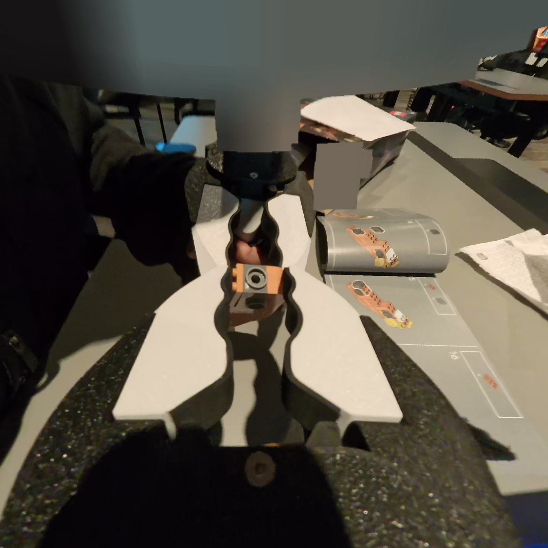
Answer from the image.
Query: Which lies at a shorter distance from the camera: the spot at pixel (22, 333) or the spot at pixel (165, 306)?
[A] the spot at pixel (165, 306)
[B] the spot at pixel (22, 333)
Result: A
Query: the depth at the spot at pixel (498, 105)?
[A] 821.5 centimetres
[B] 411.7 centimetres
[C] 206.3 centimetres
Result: C
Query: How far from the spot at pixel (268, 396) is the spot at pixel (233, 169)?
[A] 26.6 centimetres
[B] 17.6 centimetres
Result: B
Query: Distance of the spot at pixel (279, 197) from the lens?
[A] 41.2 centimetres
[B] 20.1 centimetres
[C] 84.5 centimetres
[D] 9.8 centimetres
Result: B
